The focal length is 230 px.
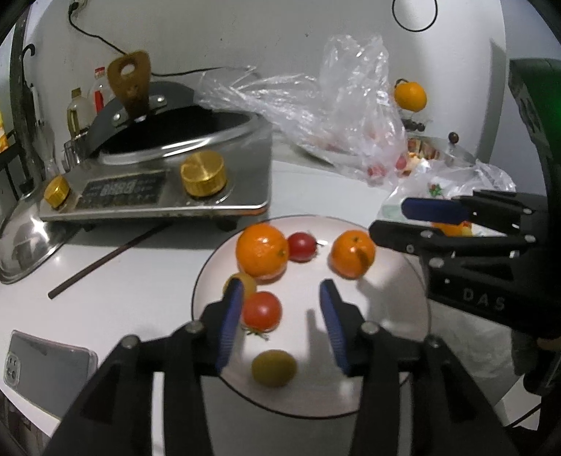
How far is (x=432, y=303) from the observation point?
16.2cm

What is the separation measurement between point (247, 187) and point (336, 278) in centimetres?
11.1

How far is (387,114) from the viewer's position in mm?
336

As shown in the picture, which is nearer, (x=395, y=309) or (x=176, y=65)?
(x=395, y=309)

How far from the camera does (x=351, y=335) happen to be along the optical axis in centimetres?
7.5

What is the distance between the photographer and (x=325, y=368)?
127 mm

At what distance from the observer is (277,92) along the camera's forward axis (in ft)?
1.25

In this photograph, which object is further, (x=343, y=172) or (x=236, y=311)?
(x=343, y=172)

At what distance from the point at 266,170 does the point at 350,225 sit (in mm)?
96

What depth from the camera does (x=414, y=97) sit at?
0.44 meters

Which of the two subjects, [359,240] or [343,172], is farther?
[343,172]

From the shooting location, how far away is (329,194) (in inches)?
12.65

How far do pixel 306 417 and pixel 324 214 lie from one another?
230 millimetres

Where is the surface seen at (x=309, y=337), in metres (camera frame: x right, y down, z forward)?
(0.021, 0.079, 0.147)

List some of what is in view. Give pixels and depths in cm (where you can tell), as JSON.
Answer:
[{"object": "white plate", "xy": [330, 386], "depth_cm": 11.5}, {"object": "dark stick", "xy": [109, 256], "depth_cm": 20.6}, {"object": "phone", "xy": [47, 362]}, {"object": "steel cooker", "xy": [164, 183], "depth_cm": 19.3}, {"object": "red tomato", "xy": [262, 310], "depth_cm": 13.8}]

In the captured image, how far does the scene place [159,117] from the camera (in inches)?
11.09

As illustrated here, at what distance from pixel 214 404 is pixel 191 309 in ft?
0.23

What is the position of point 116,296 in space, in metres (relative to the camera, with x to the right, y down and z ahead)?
(-0.160, 0.066, 0.169)
